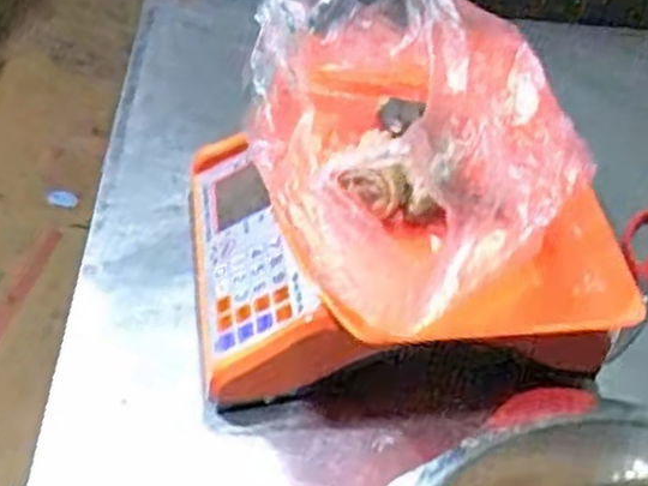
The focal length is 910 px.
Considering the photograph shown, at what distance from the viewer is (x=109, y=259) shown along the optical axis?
777mm

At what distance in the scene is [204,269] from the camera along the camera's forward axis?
0.730m

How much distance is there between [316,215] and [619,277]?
8.54 inches

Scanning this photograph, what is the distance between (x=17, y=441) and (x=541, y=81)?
134.7 cm

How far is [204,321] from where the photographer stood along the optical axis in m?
0.686

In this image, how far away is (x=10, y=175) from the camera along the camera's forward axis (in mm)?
2011

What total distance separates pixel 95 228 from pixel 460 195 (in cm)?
38.5

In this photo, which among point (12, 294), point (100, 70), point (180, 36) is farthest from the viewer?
point (100, 70)

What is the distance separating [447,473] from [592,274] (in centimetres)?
16.9

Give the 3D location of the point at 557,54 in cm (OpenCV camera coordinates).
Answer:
(28.9, -23.3, 112.5)

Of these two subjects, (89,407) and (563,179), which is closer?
(563,179)

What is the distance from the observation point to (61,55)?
2.429m

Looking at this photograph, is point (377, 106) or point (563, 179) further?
point (377, 106)

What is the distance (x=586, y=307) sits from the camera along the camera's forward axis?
0.637m

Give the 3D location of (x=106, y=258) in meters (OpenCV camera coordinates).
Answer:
(-0.185, 0.013, 0.775)

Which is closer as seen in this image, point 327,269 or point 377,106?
point 327,269

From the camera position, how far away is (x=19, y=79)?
2134mm

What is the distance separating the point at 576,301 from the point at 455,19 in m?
0.214

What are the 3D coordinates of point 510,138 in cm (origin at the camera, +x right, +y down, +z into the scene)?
(12.0, -6.7, 58.4)

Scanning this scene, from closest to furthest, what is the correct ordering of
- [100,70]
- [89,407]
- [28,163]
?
[89,407]
[28,163]
[100,70]

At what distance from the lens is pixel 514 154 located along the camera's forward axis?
58.3 centimetres

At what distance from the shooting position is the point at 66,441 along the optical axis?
2.091 ft

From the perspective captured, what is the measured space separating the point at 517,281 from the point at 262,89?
22.8 centimetres
